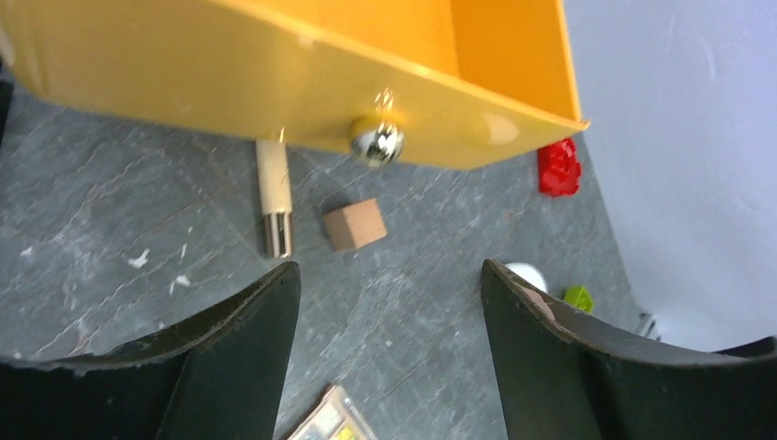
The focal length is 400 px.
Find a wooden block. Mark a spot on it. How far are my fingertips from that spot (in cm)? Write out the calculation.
Where the fingertips would meet: at (389, 270), depth ≈ 14.9 cm
Wooden block: at (355, 222), depth ≈ 27.7 cm
Forward = object depth - fingertip depth = 27.7 - 14.9 = 12.8 cm
Right of the fingertips ≈ -2.6 cm
Down from the fingertips ≈ -1.8 cm
Straight-line distance = √(forward² + right² + down²) = √(12.8² + (-2.6)² + (-1.8)²) = 13.2 cm
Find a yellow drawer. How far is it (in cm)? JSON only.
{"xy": [244, 68], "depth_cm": 11.5}
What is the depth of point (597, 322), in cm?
9.0
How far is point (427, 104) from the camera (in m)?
0.151
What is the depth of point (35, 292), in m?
0.189
